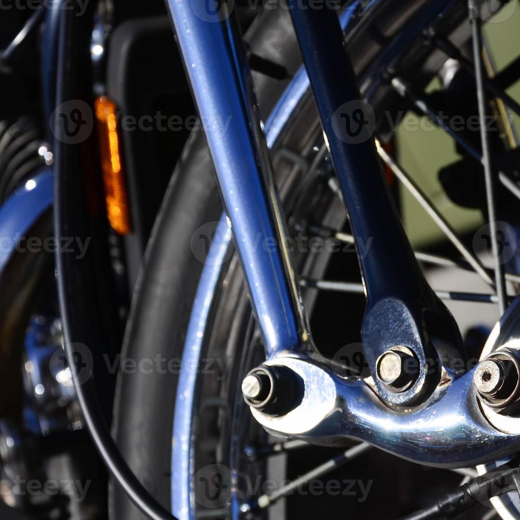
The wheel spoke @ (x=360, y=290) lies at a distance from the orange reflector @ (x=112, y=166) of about fourteen centimetres.
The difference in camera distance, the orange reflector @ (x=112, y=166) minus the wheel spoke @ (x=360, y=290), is seven centimetres.
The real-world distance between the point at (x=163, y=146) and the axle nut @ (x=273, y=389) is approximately twenty-four centimetres.
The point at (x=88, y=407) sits thirty-six centimetres from the camera.
